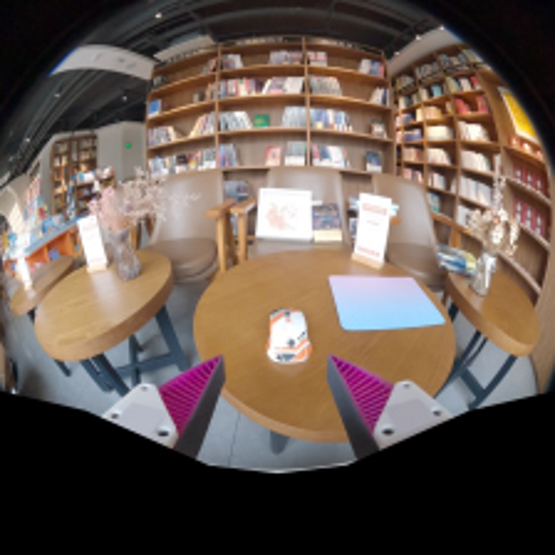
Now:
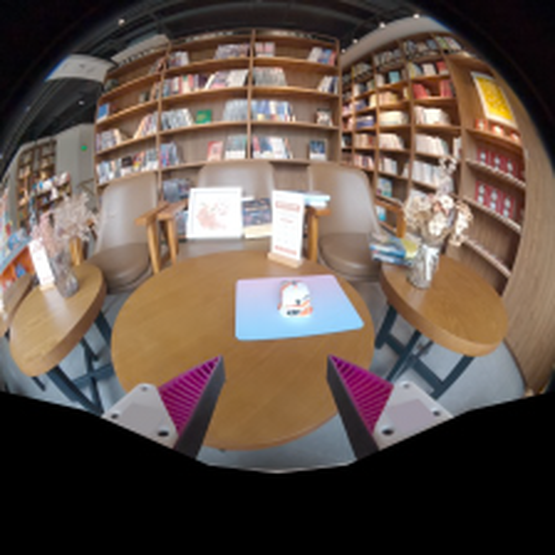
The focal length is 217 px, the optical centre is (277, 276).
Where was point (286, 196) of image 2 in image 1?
[372, 199]
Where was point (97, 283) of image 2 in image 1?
[166, 269]
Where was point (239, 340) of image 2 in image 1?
[345, 330]
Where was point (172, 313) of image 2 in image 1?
[266, 302]
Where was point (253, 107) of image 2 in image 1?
[312, 115]
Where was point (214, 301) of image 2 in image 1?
[310, 292]
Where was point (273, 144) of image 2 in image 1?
[332, 153]
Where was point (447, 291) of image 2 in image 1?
[499, 299]
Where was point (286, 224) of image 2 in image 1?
[372, 226]
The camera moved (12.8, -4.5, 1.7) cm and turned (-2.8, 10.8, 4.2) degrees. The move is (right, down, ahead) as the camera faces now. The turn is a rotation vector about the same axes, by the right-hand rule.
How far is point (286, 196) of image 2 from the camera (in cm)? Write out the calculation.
In image 1: (372, 199)
Lens distortion: too large to triangulate
Depth ~ 56.1 cm
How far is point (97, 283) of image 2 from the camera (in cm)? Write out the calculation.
In image 1: (166, 269)
Lens distortion: too large to triangulate
Depth ~ 50.8 cm
